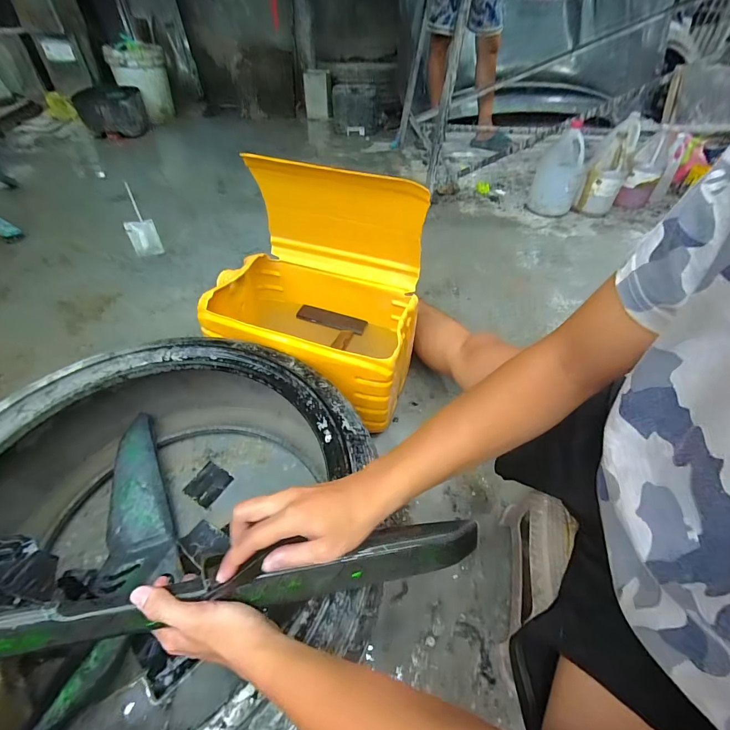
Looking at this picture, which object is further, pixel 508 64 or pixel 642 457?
pixel 508 64

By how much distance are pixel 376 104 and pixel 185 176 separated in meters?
1.191

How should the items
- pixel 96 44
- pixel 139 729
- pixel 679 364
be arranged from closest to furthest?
pixel 679 364
pixel 139 729
pixel 96 44

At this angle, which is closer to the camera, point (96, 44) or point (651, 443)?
point (651, 443)

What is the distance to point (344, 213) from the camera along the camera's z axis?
2.262 ft

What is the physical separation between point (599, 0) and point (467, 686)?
2384mm

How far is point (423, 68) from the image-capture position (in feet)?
5.550

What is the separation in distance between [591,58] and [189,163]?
88.47 inches

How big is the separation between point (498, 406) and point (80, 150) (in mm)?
2415

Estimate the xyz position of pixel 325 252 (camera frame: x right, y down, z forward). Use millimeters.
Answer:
(-83, -236, 774)

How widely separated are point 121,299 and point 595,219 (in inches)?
66.60

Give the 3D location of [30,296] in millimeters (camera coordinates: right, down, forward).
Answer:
(-935, -191, 1026)

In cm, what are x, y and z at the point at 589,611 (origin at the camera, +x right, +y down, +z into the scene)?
(20.3, 22.3, 33.3)

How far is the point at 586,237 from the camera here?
1377 millimetres

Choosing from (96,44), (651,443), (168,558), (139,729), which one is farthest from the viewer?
(96,44)

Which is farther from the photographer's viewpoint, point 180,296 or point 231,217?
point 231,217

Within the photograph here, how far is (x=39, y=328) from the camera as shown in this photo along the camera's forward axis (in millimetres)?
951

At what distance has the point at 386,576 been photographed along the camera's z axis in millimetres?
367

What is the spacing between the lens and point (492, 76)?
1.990 metres

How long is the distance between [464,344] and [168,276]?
930mm

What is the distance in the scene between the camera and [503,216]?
150.6 cm

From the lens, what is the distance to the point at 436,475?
1.129 ft

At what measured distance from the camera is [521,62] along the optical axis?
6.913ft
